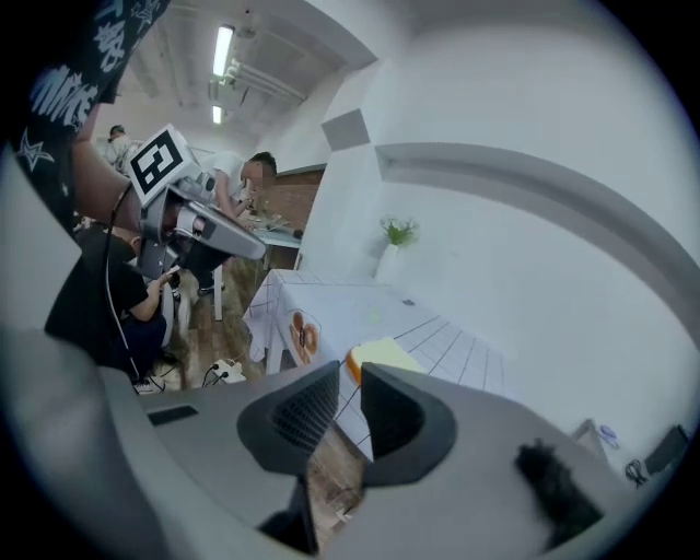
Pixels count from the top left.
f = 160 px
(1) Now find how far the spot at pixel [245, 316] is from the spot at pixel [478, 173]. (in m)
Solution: 1.128 m.
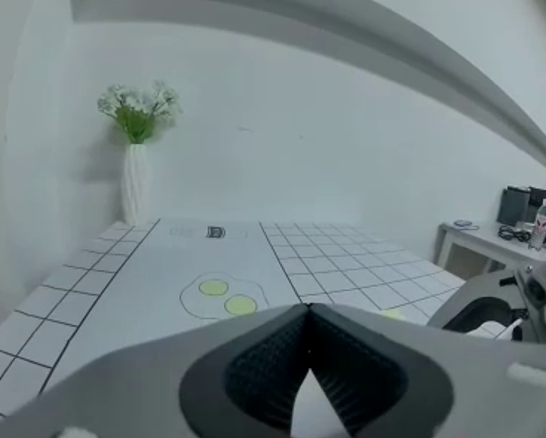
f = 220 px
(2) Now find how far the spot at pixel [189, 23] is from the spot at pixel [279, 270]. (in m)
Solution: 0.703 m.
